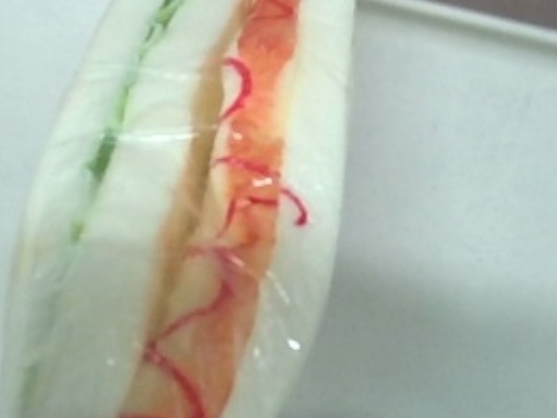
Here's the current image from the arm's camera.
depth order the point at x=448, y=183 vs the point at x=193, y=61 - farther: point at x=448, y=183
nearer the camera, the point at x=275, y=389 or the point at x=459, y=335: point at x=275, y=389
the point at x=155, y=146 camera distance (inches): 5.7
